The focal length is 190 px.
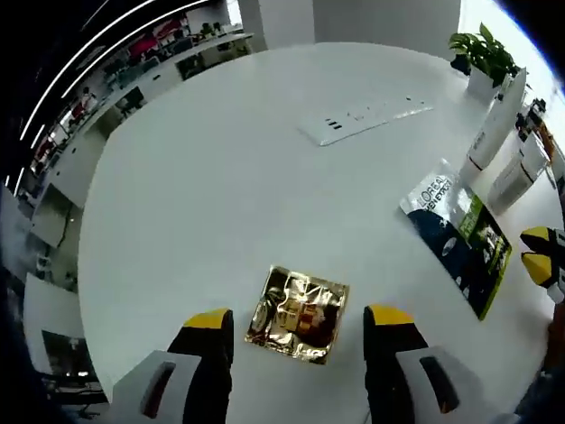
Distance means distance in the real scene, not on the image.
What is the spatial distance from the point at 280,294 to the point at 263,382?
3.04 inches

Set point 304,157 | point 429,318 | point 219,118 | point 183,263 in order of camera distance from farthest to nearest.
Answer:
point 219,118, point 304,157, point 183,263, point 429,318

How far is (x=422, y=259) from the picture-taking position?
134 millimetres

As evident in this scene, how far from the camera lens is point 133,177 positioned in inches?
9.55

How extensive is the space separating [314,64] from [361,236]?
1.469ft

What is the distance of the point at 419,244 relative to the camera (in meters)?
0.14

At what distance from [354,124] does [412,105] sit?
16.4 centimetres

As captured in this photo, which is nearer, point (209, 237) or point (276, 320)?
point (276, 320)

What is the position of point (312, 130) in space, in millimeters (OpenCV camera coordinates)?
(37, -105, 227)

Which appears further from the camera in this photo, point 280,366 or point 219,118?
point 219,118

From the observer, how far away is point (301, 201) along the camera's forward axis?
0.18 m

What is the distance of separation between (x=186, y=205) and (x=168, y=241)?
0.04 meters

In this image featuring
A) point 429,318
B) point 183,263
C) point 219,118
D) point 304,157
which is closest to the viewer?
point 429,318

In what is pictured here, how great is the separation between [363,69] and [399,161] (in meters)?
0.34

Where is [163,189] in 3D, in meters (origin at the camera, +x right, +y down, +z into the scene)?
(-0.154, -0.030, 0.213)

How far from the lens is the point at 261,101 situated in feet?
0.93

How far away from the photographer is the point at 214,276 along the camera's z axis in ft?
0.50

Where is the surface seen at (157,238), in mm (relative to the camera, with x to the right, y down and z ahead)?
(-139, 27, 177)

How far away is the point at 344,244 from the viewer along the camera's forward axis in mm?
152

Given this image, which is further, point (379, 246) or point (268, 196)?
point (268, 196)

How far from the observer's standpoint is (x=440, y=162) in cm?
18.1

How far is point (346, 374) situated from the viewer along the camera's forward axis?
0.323 ft

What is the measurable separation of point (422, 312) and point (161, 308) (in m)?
0.24
